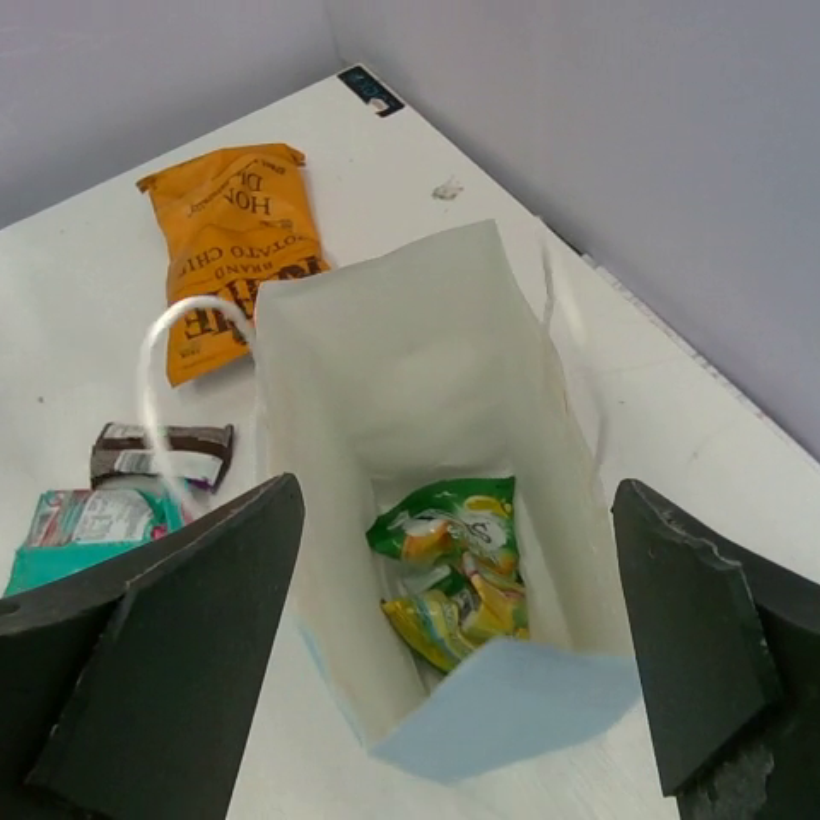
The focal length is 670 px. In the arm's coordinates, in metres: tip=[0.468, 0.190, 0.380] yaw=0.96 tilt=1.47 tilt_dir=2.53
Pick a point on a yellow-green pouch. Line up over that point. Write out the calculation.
Yellow-green pouch: at (450, 573)
Spot straight below the gripper: (488, 735)
Gap right in the picture ≈ -0.025 m
Gap up in the picture ≈ 0.093 m
Picture right, in the arm's axes = (cos(yaw), sin(yaw)) = (cos(0.96), sin(0.96)) = (0.574, 0.819)
Picture up, in the arm's axes = (-sin(yaw), cos(yaw)) = (-0.819, 0.574)
Move = gap right * picture right + gap up * picture up = -0.025 * (0.574, 0.819) + 0.093 * (-0.819, 0.574) = (-0.091, 0.033) m
Goal = tip + move = (0.468, 0.190) + (-0.091, 0.033) = (0.377, 0.223) m
Distance to move = sqrt((-0.091)^2 + 0.033^2) = 0.097 m
Lined up before moving (within 0.02 m)? 0.097 >= 0.02, so no
